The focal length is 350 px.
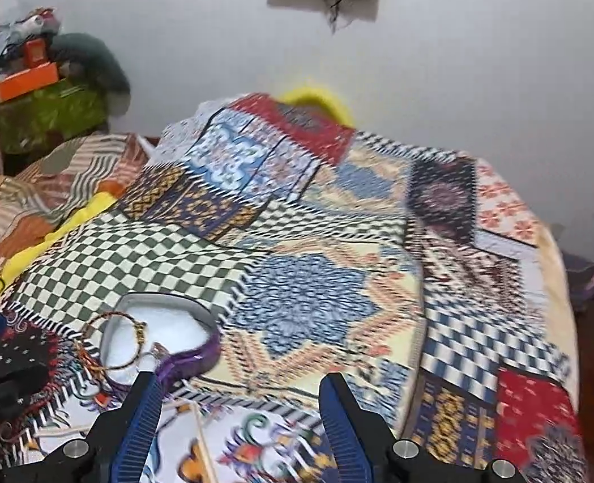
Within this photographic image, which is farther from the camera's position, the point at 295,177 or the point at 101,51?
the point at 101,51

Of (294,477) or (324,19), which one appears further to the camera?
(324,19)

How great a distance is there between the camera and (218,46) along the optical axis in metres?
1.30

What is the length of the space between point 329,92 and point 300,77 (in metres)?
0.13

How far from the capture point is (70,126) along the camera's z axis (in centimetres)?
130.6

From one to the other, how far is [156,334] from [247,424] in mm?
116

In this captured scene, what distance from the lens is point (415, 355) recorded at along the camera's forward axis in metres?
0.26

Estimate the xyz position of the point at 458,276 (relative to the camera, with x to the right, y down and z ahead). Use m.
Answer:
(0.206, 0.037, 0.409)

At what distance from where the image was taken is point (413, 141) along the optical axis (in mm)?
1360

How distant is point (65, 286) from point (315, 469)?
0.31 m

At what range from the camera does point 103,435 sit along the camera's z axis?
0.07 metres

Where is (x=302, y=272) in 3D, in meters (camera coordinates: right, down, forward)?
(0.006, 0.030, 0.348)

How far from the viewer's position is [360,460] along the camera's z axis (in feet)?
0.24

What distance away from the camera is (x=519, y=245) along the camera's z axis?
0.55 meters

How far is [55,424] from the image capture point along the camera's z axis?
0.20 meters

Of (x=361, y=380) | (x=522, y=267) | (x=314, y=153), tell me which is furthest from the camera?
(x=314, y=153)

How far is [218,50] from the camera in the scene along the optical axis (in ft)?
4.30

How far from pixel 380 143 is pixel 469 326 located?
0.56 metres

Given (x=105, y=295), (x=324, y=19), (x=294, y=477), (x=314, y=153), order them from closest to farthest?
(x=294, y=477)
(x=105, y=295)
(x=314, y=153)
(x=324, y=19)

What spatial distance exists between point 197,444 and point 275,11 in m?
1.43

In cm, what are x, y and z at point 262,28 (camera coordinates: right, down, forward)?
(-9.7, -86.4, 122.2)

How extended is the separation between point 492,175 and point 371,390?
630 mm

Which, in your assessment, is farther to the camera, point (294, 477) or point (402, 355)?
point (402, 355)
